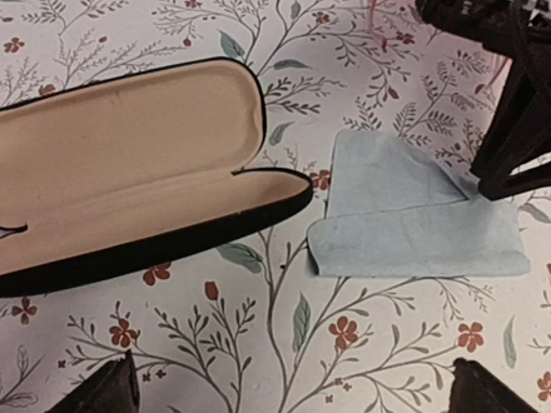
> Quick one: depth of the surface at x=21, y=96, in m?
0.233
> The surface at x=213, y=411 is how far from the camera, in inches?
6.7
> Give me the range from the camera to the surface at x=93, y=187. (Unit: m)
0.201
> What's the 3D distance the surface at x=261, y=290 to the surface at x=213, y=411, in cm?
6.2
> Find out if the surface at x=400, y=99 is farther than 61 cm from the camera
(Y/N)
N.
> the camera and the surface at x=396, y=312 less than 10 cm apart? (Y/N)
N.
